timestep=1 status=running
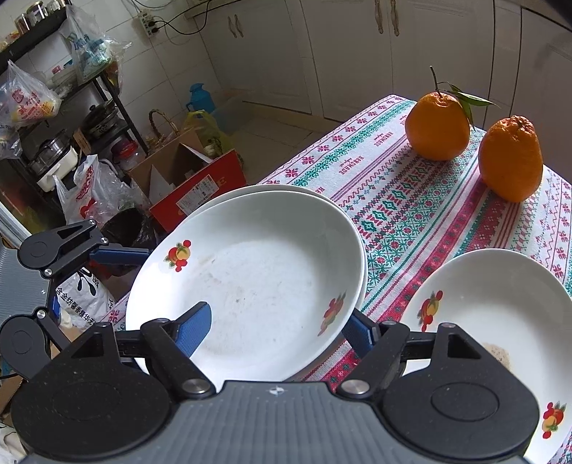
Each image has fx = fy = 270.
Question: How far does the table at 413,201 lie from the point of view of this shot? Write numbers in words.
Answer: two hundred fifty-one millimetres

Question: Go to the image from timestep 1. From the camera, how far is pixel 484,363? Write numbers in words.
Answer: fifty-four millimetres

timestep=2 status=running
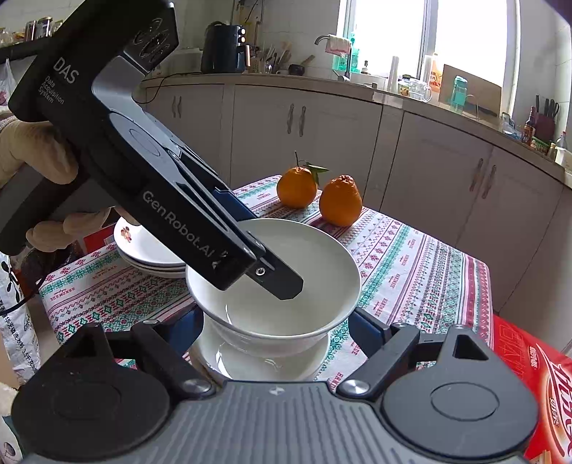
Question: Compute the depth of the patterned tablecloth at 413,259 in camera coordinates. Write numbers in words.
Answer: four hundred forty-five millimetres

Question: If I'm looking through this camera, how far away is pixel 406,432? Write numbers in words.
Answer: thirty-six millimetres

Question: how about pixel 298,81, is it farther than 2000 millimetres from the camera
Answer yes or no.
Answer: no

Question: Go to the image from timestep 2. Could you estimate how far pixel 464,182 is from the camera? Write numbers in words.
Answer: eight hundred eighty-six millimetres

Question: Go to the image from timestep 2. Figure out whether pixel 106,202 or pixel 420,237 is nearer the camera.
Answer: pixel 106,202

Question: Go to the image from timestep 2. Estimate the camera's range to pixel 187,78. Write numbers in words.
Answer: one thousand three hundred thirty-nine millimetres

